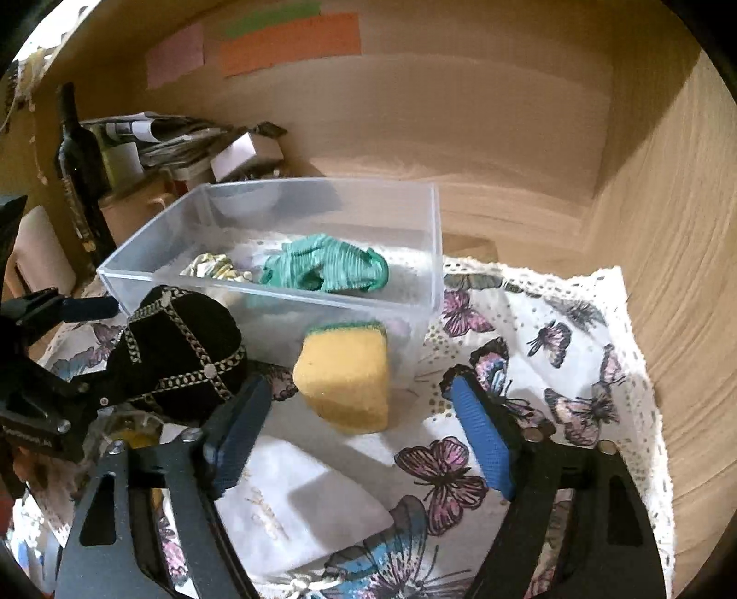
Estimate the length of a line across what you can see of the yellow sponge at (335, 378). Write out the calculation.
Actual size ≈ 3.9 cm
Endpoints: (294, 380), (388, 376)
Size in pixels = √((388 − 294)² + (380 − 376)²) = 94 px
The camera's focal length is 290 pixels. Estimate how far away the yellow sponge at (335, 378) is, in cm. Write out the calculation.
Distance from the camera = focal length × actual size ÷ size in pixels = 290 × 3.9 ÷ 94 = 12.0 cm
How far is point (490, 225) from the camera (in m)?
0.338
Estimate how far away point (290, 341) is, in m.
0.160
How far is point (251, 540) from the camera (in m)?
0.079
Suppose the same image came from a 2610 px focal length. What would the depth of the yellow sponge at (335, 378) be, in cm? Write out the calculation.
Distance from the camera = focal length × actual size ÷ size in pixels = 2610 × 3.9 ÷ 94 = 108.3 cm
